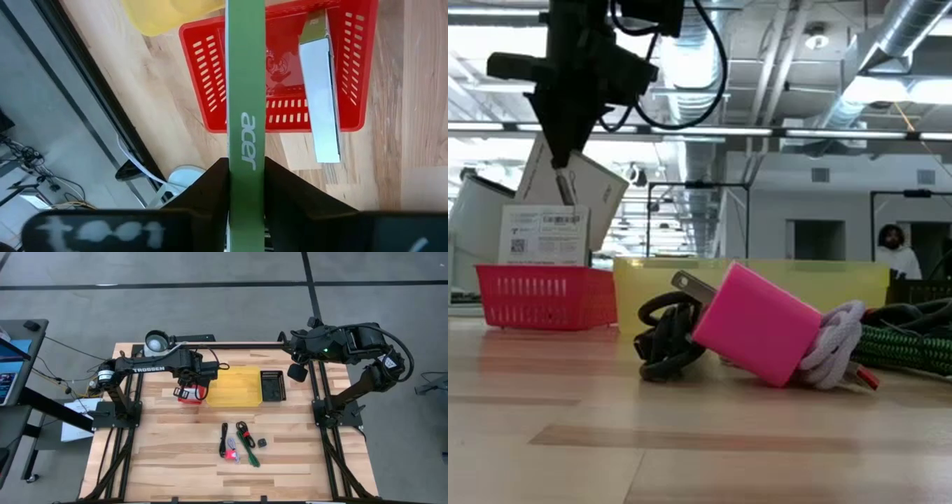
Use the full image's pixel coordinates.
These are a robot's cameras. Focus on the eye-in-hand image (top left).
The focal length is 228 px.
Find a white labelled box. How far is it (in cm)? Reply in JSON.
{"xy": [322, 91], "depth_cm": 12.9}
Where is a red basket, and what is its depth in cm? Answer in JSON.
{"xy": [280, 113], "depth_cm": 24.2}
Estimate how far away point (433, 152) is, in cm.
24.9
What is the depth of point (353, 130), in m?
0.20
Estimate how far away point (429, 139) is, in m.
0.24
